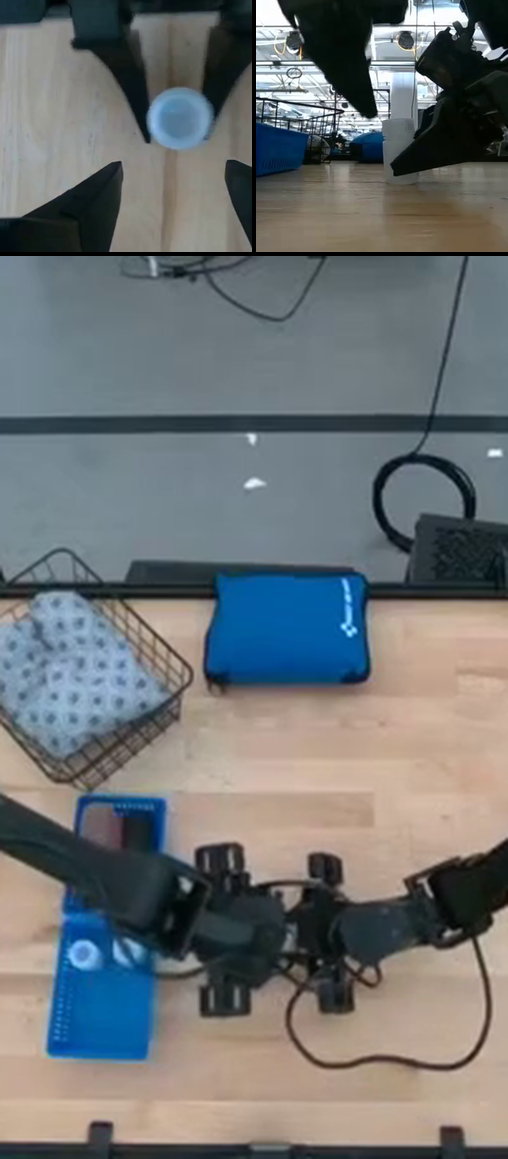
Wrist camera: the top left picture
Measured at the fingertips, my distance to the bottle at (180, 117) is 26 mm.
